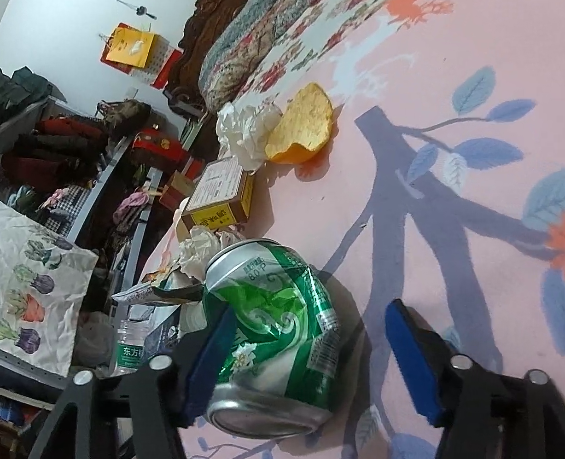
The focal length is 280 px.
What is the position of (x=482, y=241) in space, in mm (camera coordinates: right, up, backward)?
(84, -4, -99)

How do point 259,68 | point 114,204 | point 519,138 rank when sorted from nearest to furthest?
point 519,138 → point 259,68 → point 114,204

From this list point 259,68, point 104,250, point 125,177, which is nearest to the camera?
point 259,68

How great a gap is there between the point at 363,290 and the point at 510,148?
106 mm

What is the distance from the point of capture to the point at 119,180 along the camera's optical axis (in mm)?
1875

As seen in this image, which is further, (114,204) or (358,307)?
(114,204)

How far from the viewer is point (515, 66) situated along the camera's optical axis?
10.4 centimetres

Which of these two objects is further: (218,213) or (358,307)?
(218,213)

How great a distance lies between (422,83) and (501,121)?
82mm

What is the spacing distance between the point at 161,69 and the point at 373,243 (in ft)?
8.12

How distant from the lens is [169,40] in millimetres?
1794

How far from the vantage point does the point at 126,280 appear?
125.4 cm

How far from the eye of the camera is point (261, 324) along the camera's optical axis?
0.14m

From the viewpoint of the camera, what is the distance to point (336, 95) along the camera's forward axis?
26.8cm

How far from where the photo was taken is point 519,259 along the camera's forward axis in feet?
0.27

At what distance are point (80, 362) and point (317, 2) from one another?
1853 mm

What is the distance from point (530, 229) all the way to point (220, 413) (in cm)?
14.6

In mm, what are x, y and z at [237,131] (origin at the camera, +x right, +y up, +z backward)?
(-45, 97, -268)

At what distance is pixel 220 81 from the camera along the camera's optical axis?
1259 millimetres

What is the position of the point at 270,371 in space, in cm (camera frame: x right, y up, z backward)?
(-0.6, -5.9, -10.8)

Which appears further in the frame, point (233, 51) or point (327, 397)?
point (233, 51)

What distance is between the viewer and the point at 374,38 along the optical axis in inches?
10.79

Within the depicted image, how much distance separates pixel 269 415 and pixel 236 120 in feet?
0.83
